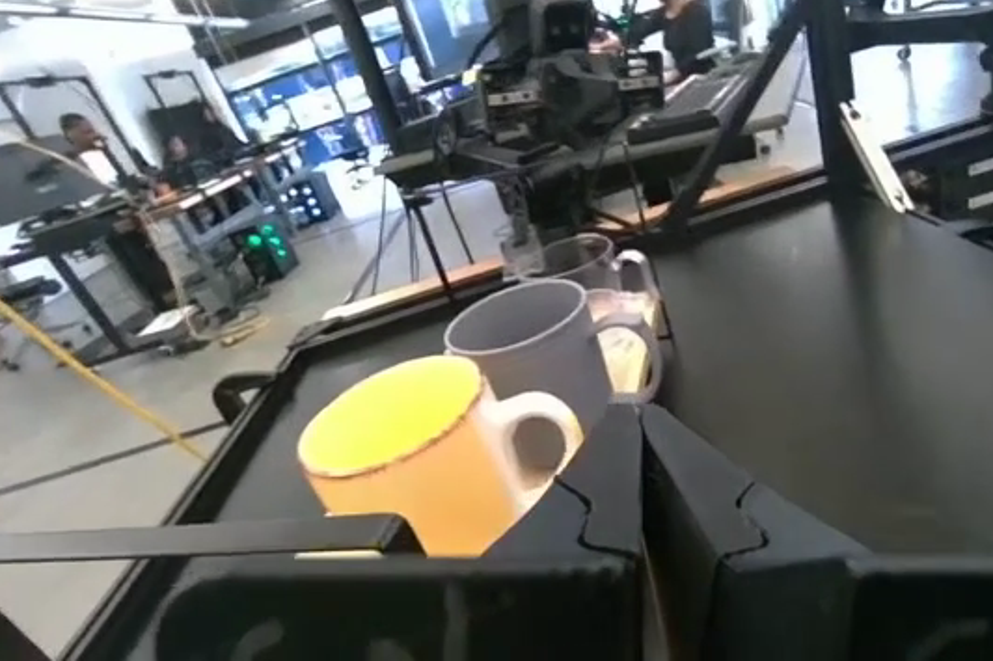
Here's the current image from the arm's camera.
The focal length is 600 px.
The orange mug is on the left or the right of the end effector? left
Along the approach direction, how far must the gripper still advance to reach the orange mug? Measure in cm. roughly 9.8 centimetres
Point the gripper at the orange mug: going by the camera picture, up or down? down
